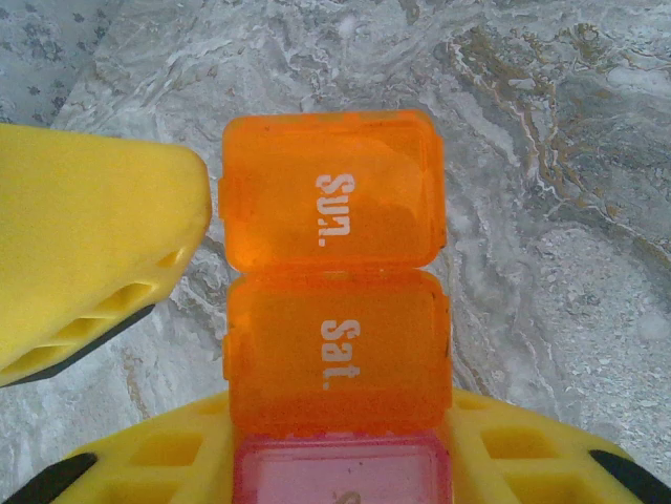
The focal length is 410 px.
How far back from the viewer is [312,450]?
0.071 metres

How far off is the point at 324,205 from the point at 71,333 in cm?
6.2

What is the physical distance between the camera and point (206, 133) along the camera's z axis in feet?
1.217

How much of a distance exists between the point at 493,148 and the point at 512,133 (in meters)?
0.014

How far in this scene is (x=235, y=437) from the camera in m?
0.072

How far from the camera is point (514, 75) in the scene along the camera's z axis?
0.855ft

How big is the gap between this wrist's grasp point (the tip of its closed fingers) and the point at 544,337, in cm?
15.4

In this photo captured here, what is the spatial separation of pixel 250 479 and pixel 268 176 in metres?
0.053

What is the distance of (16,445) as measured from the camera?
344mm

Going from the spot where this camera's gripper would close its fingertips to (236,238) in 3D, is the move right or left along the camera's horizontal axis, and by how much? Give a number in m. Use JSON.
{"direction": "left", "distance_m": 0.019}

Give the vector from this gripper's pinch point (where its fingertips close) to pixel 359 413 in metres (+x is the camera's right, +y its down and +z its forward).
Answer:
(0.003, -0.007, -0.022)

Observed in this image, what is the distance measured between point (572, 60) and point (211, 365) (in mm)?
307

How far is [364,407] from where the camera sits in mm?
71

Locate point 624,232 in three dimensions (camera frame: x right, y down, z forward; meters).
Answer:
(0.147, -0.010, 0.207)

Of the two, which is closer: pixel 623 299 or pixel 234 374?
pixel 234 374

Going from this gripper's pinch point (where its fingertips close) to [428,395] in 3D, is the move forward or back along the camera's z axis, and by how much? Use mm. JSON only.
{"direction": "back", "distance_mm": 22}

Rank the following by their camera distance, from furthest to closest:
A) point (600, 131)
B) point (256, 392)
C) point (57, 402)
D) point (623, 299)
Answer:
point (57, 402)
point (600, 131)
point (623, 299)
point (256, 392)

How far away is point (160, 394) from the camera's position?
0.976 ft

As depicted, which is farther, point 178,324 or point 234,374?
point 178,324

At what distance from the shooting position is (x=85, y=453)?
0.212 feet

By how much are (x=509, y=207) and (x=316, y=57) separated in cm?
21.0

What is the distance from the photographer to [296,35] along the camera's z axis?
36.2 cm

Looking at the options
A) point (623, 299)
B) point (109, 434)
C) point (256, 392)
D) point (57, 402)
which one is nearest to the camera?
point (256, 392)

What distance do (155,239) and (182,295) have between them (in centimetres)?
26.2

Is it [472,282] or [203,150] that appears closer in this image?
[472,282]

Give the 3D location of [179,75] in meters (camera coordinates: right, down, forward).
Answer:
(-0.162, -0.183, 0.419)

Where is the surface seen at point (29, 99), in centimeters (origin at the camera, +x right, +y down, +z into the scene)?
(-40.0, -19.9, 52.8)
